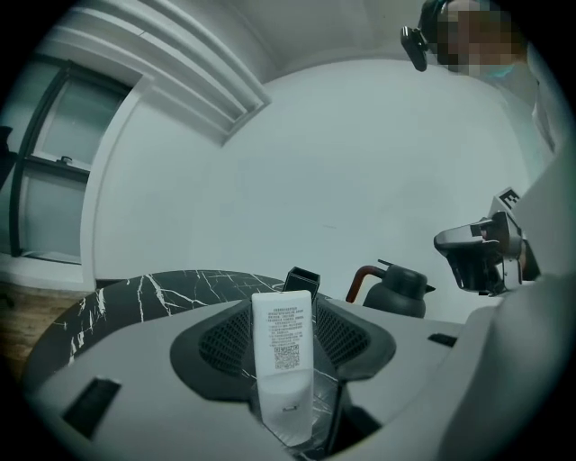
Along the viewing direction, how far away is the spot at 283,347, in millimetres?
93
How far is the black kettle at 396,291 to the spot at 301,279, in millimetres?
216
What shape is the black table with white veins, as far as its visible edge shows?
Rounded, with a curved edge
Depth of the spot at 206,231 from the viewer, in millimetres?
1061
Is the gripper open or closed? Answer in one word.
Closed
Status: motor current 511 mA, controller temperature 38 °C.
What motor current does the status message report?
The reported motor current is 511 mA.
Which one is less deep in the scene, the black kettle at 396,291 or the spot at 301,279?
black kettle
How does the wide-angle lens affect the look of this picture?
The view is strongly curved like a fisheye, with dark corners around the image.
